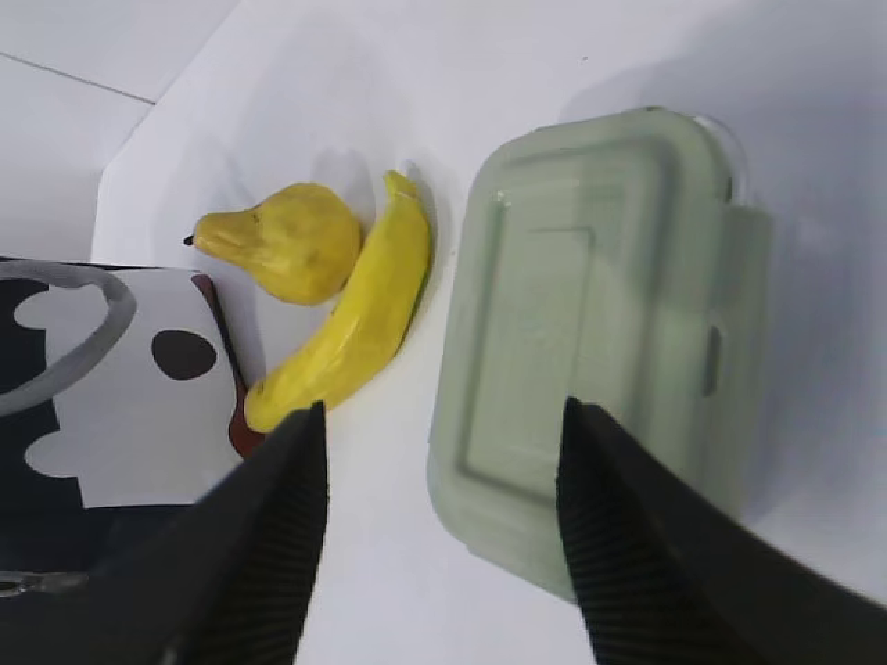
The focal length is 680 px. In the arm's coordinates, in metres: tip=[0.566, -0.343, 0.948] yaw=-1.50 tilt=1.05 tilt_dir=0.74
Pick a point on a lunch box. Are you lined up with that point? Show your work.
Lunch box: at (595, 348)
Where the gripper would land if lowered vertically: (697, 474)
Gap right in the picture: about -0.018 m
Gap up in the picture: about 0.035 m
Picture right, in the arm's axes = (cos(yaw), sin(yaw)) = (cos(-1.50), sin(-1.50)) = (0.071, -0.997)
Picture up, in the arm's axes = (-sin(yaw), cos(yaw)) = (0.997, 0.071)
Move = gap right * picture right + gap up * picture up = -0.018 * (0.071, -0.997) + 0.035 * (0.997, 0.071) = (0.034, 0.020) m
New position = tip + move = (0.566, -0.343) + (0.034, 0.020) = (0.600, -0.323) m
Length of the move = sqrt(0.034^2 + 0.020^2) = 0.039 m
Lined up (within 0.02 m)? 0.039 >= 0.02, so no
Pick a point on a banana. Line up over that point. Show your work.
Banana: at (354, 322)
Where the gripper would land if lowered vertically: (697, 474)
Gap right in the picture: about -0.180 m
Gap up in the picture: about 0.088 m
Picture right, in the arm's axes = (cos(yaw), sin(yaw)) = (cos(-1.50), sin(-1.50)) = (0.071, -0.997)
Picture up, in the arm's axes = (-sin(yaw), cos(yaw)) = (0.997, 0.071)
Move = gap right * picture right + gap up * picture up = -0.180 * (0.071, -0.997) + 0.088 * (0.997, 0.071) = (0.075, 0.186) m
New position = tip + move = (0.566, -0.343) + (0.075, 0.186) = (0.641, -0.157) m
Length of the move = sqrt(0.075^2 + 0.186^2) = 0.201 m
Already lined up (within 0.02 m)? 0.201 >= 0.02, so no
